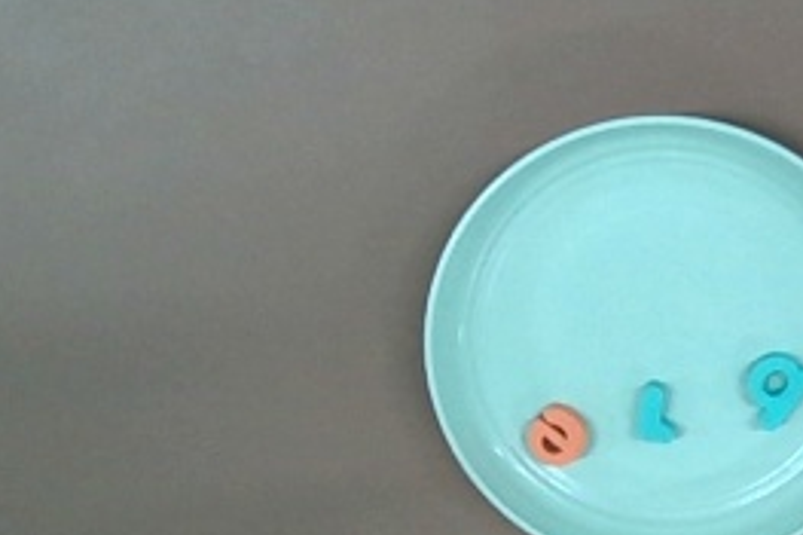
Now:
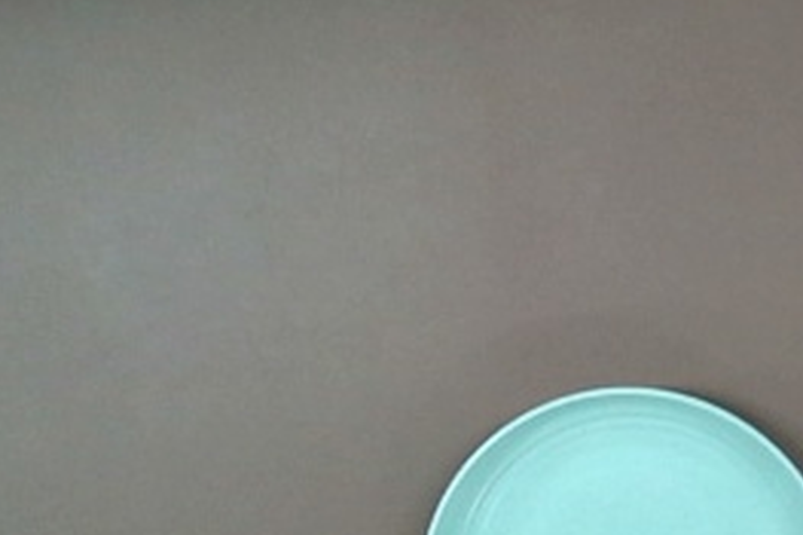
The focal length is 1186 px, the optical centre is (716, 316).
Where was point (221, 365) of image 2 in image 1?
[162, 111]
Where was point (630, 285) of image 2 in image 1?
out of view
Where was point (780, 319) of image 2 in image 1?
out of view
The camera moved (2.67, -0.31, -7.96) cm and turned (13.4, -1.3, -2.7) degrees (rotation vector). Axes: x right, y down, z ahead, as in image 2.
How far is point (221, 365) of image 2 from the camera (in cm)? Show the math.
In image 1: (162, 111)
Lens distortion: small
Without the rotation = (162, 111) rotated by (-13.4, 1.3, 2.7) degrees = (206, 366)
Disparity in x = 206 − 221 = -15 px
Pixels from centre = 206 − 716 = -510 px
Depth = (focal length × move right − pixels from centre × move ahead) ÷ disparity = (1186 × 2.67 − (-510) × (-7.96)) ÷ (-15) = (3166.62 − 4059.6) ÷ (-15) = -892.98 ÷ (-15) = 59.5 cm
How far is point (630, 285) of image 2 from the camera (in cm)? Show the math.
In image 1: out of view, so can't triangulate
Depth ≈ 57.0 cm
